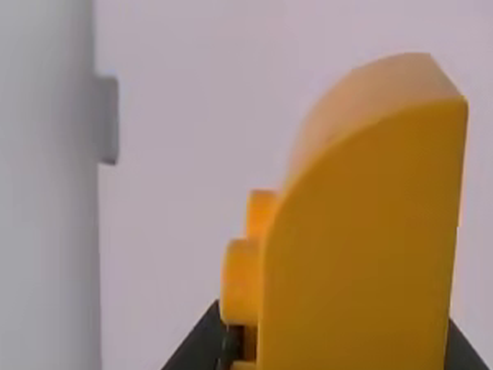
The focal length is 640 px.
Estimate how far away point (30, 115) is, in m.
0.479
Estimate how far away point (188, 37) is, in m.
0.408
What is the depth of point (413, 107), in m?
0.057
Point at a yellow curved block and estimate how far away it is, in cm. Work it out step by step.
Position in the image: (337, 277)
Opposite edges: (228, 261), (450, 282)
Apparent size = √((450 − 228)² + (282 − 261)²) = 223 px
Actual size ≈ 2.2 cm
Depth = focal length × actual size / apparent size = 640 × 2.2 / 223 = 6.3 cm
